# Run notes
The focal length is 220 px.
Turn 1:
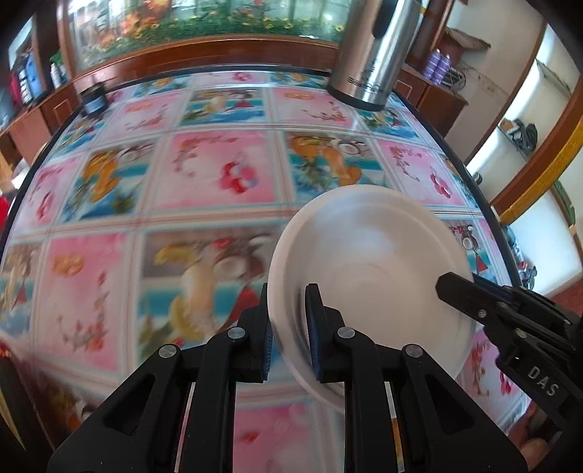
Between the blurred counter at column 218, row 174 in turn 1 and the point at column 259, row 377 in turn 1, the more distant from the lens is the blurred counter at column 218, row 174 in turn 1.
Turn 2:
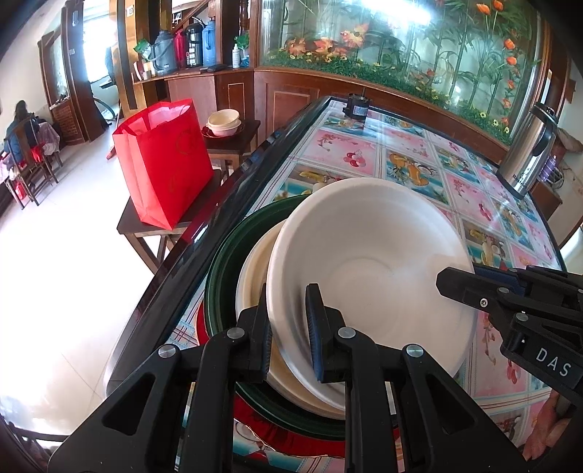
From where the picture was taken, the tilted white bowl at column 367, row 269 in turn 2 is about 14.8 centimetres away.
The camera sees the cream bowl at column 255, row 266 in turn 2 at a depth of 13.1 centimetres.
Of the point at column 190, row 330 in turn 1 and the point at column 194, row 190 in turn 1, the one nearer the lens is the point at column 190, row 330 in turn 1.
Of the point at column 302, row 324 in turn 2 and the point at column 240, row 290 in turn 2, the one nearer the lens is the point at column 302, row 324 in turn 2.
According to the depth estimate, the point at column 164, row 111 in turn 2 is 51.1 centimetres from the camera.
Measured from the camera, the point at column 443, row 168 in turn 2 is 39.0 centimetres away.
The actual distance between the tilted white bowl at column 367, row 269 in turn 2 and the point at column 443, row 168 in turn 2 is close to 41.2 centimetres.
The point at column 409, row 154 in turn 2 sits 39.9 centimetres from the camera.
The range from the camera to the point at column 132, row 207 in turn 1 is 18.4 centimetres.
